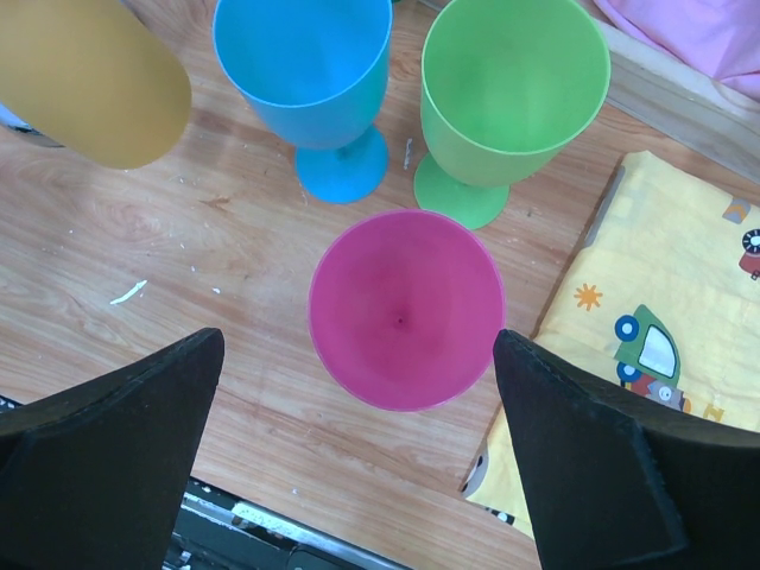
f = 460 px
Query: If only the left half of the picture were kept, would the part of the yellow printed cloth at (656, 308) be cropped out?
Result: Yes.
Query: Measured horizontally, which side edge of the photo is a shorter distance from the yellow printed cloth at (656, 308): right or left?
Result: Right.
